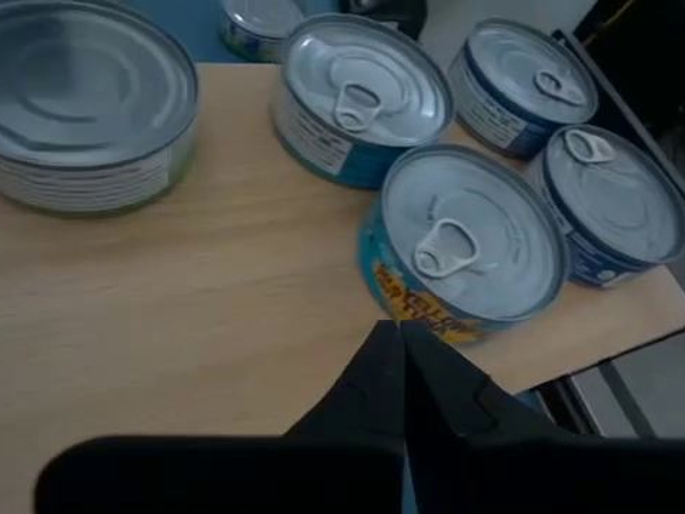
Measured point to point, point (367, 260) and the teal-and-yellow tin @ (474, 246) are 4.4 cm apart.
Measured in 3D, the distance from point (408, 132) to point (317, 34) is 6.5 cm.
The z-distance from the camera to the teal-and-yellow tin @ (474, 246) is 18.7 cm.
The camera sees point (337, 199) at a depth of 21.7 cm.
